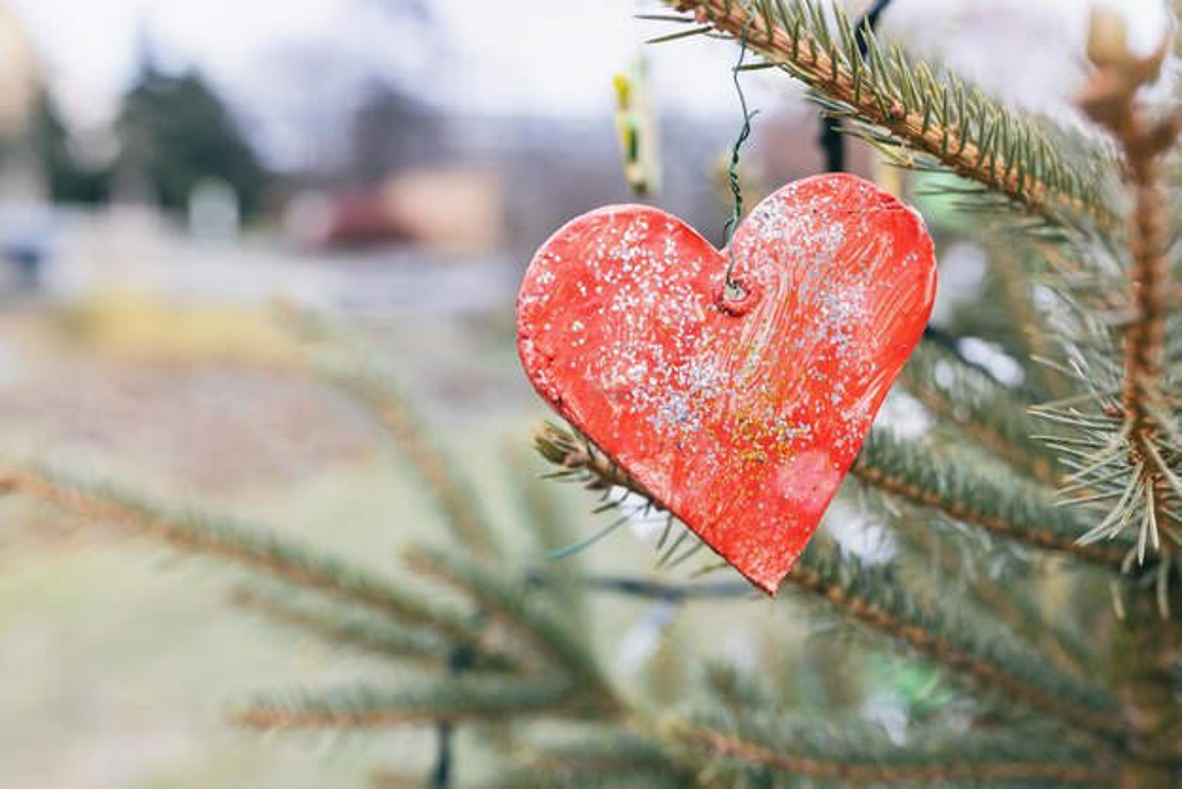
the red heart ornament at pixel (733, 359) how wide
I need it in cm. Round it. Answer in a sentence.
In reality, the red heart ornament at pixel (733, 359) is 7 cm wide.
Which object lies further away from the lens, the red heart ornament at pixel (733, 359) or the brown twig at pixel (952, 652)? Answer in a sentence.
Measured from the camera, the farther of the red heart ornament at pixel (733, 359) and the brown twig at pixel (952, 652) is the brown twig.
